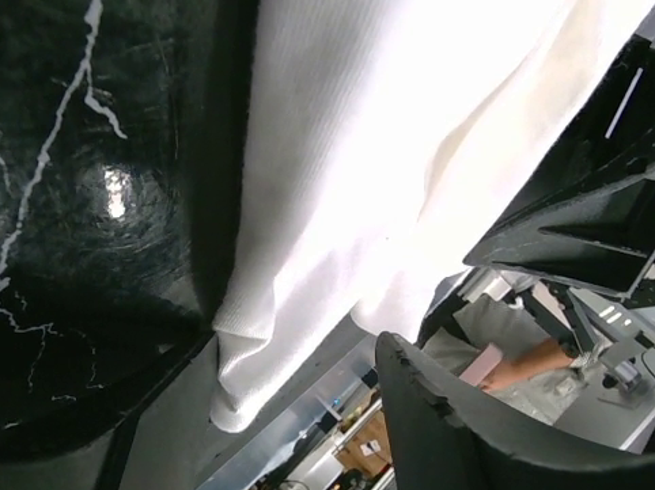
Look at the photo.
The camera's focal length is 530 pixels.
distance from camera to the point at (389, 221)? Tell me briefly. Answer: Estimated at 17.0 cm.
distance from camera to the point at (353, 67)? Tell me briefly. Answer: Estimated at 8.1 cm.
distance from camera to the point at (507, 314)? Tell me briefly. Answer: Estimated at 156.5 cm.
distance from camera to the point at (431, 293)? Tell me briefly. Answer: Estimated at 23.6 cm.
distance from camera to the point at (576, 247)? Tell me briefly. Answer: Estimated at 26.1 cm.
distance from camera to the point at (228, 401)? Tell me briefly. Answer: Estimated at 16.2 cm.
